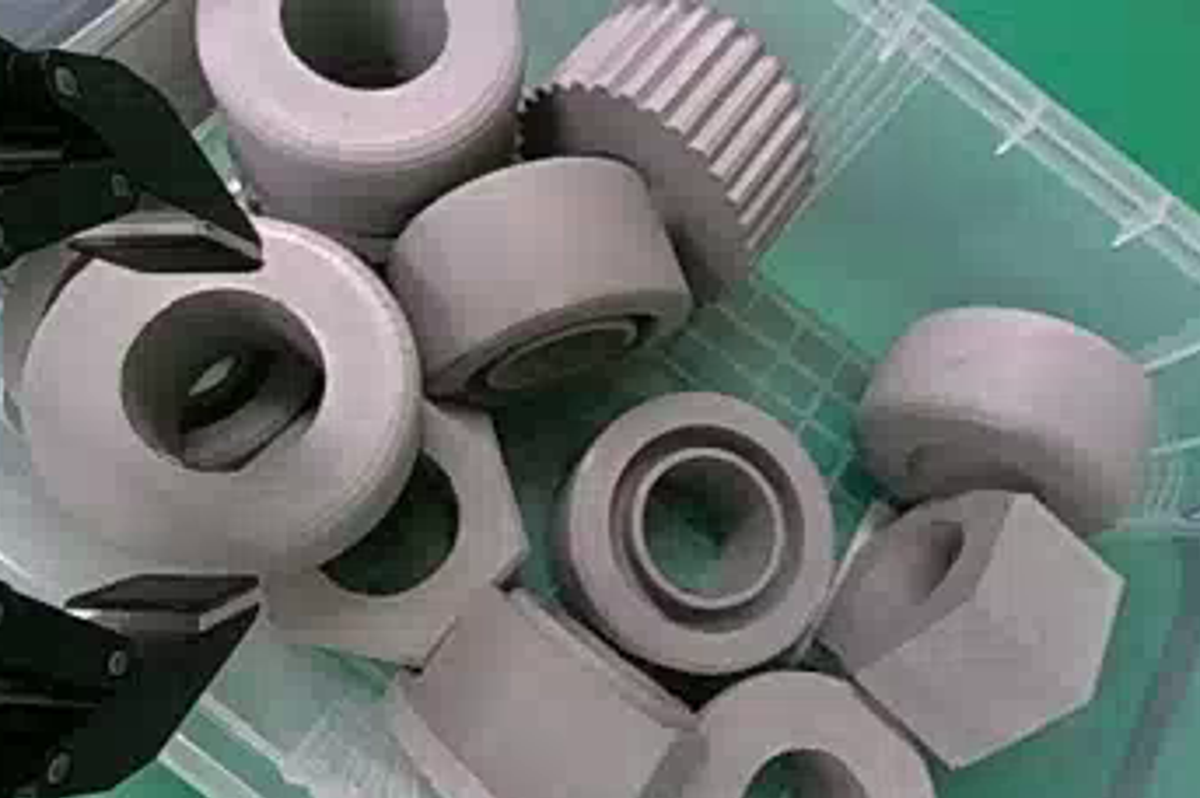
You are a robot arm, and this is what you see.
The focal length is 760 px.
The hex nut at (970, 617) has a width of 3.6 in.
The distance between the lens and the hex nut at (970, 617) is 9.3 in.
